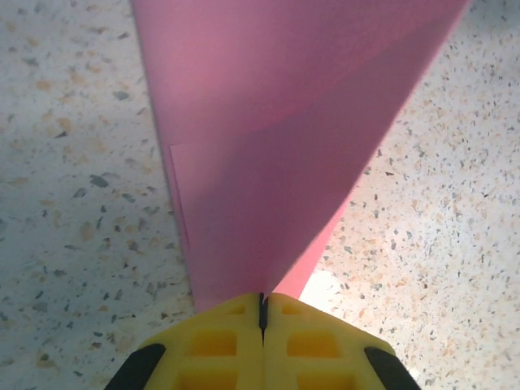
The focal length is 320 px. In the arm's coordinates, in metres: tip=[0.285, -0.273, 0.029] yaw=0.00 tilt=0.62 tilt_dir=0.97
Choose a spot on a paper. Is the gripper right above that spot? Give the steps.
Paper: pixel (276, 146)
Going straight down, the gripper lands at: (244, 293)
Offset right in the image ≈ 0.012 m
Offset up in the image ≈ 0.052 m
Image right, in the arm's axes = (cos(yaw), sin(yaw)) = (cos(0.00), sin(0.00)) = (1.000, 0.000)
Image up, in the arm's axes = (-sin(yaw), cos(yaw)) = (0.000, 1.000)
Move = offset right · image right + offset up · image up = 0.012 · (1.000, 0.000) + 0.052 · (0.000, 1.000) = (0.012, 0.052) m
New position = tip + move = (0.285, -0.273) + (0.012, 0.052) = (0.297, -0.221) m
Length of the move = √(0.012² + 0.052²) = 0.053 m
Lined up (within 0.02 m)? 0.053 ≥ 0.02, so no
